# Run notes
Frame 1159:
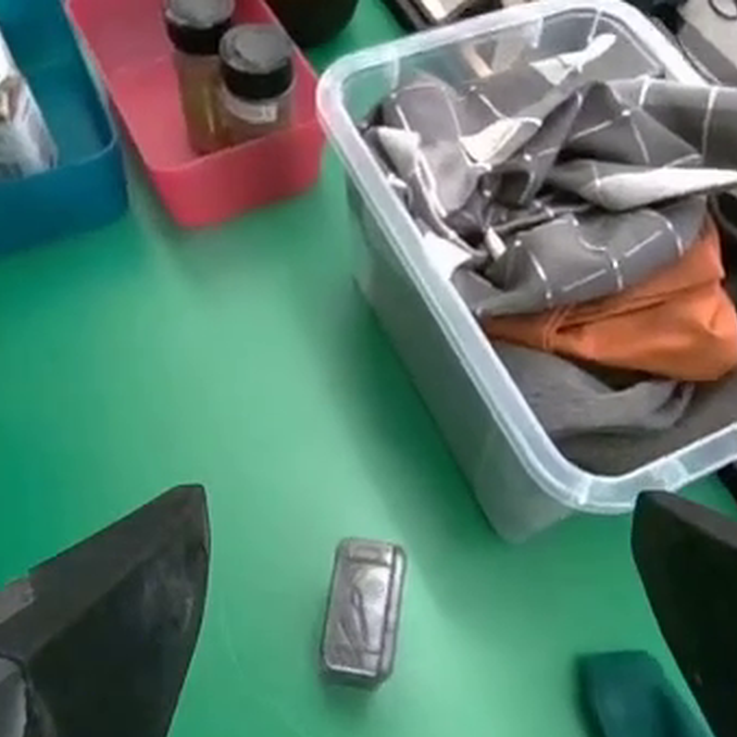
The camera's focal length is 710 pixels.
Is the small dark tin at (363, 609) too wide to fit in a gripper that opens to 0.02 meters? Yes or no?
Yes.
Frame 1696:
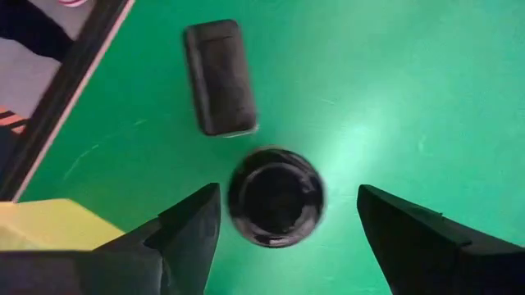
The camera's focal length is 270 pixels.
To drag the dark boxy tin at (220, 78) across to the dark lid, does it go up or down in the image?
Down.
